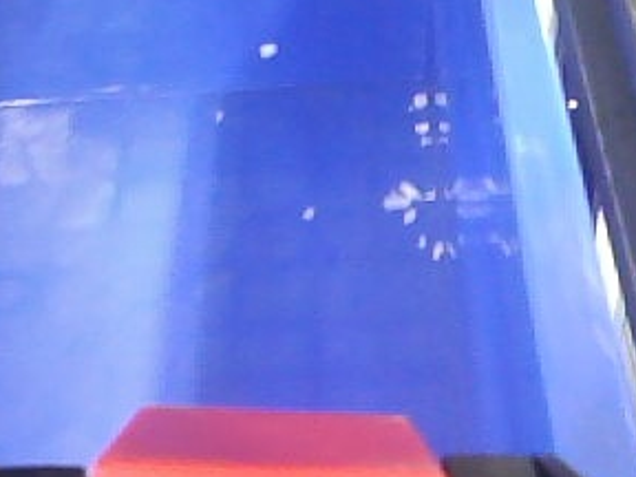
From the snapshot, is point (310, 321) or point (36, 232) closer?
point (310, 321)

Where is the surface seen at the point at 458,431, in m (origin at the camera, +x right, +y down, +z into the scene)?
(0.053, 0.073, 0.416)

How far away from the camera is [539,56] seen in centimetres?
30.7

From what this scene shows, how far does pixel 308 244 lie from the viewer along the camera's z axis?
1.592ft

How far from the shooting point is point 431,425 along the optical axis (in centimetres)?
41.9

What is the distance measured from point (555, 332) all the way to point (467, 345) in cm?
19.9

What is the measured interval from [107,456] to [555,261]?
0.175 metres

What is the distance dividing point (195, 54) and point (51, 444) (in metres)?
0.212

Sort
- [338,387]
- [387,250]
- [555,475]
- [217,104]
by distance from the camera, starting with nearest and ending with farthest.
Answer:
[555,475] < [338,387] < [387,250] < [217,104]

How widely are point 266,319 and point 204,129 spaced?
4.85 inches

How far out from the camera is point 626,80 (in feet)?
1.827

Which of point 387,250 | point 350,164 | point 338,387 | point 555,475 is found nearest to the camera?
point 555,475

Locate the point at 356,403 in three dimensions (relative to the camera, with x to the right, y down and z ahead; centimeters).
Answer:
(1.5, 6.4, 42.9)

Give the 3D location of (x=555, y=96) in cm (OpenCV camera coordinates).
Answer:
(6.3, -3.8, 29.4)

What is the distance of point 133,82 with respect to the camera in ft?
1.810

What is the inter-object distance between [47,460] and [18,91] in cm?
21.6

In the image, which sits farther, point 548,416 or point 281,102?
point 281,102

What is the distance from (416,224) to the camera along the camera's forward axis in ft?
1.603

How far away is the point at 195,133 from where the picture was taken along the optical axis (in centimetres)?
53.6

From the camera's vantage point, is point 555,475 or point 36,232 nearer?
point 555,475

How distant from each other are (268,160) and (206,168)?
1.18 inches

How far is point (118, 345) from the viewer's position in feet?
1.494

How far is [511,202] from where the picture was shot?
279 mm
